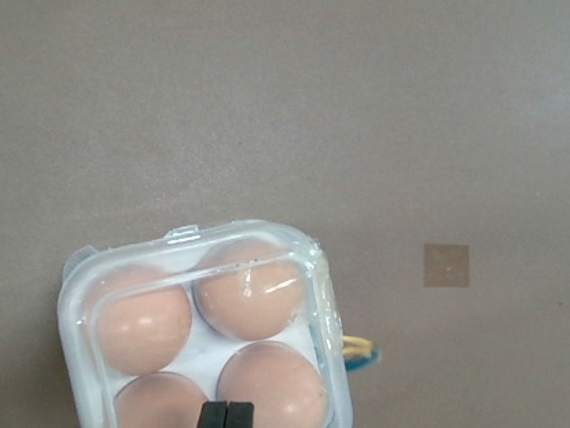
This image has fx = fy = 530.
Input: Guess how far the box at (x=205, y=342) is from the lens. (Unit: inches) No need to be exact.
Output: 8 in.
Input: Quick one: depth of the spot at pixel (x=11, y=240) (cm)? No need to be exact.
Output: 22 cm.
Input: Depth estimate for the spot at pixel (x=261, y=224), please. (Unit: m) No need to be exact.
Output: 0.24 m.
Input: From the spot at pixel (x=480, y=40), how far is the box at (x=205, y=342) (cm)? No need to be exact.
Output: 24 cm.
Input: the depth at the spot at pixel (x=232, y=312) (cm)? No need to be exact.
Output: 20 cm.
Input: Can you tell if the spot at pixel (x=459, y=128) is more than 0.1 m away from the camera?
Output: Yes.
